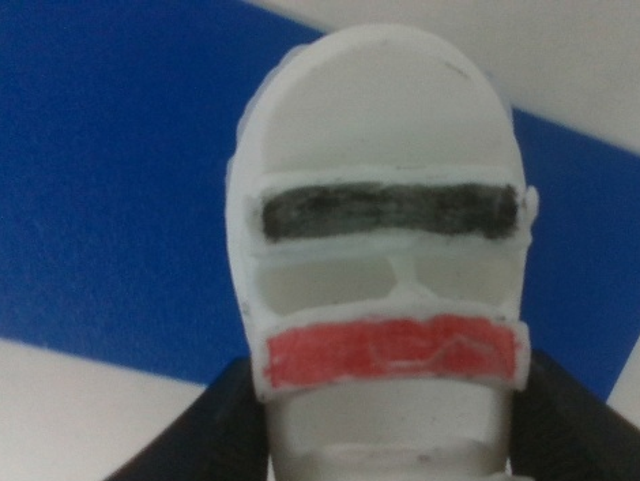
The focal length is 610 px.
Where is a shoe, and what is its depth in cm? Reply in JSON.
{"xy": [383, 259], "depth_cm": 10.2}
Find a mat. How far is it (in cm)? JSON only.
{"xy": [83, 191], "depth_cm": 14.9}
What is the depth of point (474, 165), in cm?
10.7
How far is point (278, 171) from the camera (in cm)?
10.4
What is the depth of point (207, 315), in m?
0.162
